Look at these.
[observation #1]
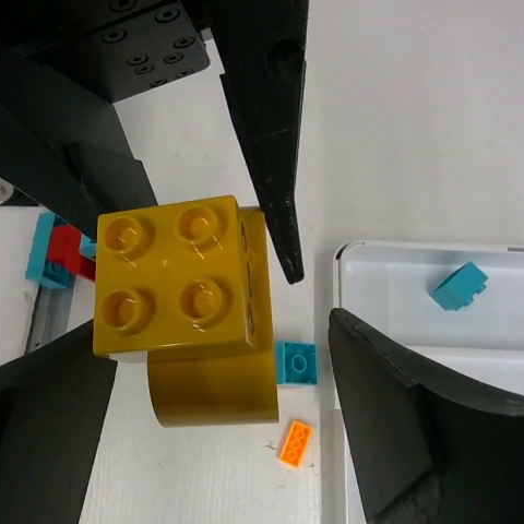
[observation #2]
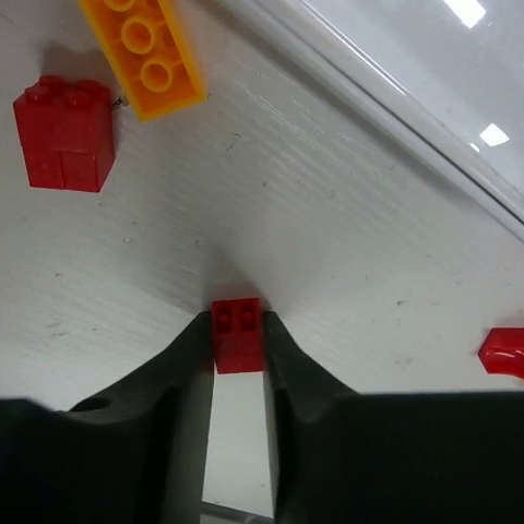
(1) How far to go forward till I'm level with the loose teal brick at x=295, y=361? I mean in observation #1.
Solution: Depth-wise, along the approach, the loose teal brick at x=295, y=361 lies in front of the fingers by 7.3 cm.
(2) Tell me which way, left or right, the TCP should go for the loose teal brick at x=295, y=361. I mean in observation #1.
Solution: To grasp the loose teal brick at x=295, y=361, the jaws have to slide right.
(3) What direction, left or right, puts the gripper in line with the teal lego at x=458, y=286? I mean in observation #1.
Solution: Relative to the end effector, the teal lego at x=458, y=286 falls on the right.
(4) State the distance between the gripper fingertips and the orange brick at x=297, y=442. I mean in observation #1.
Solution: The orange brick at x=297, y=442 sits 22.7 cm from the gripper's fingertips.
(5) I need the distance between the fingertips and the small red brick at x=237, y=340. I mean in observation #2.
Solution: The separation between the fingertips and the small red brick at x=237, y=340 measures 1.1 cm.
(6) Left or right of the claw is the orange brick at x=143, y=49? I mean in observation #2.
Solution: With the gripper as reference, the orange brick at x=143, y=49 sits to the left.
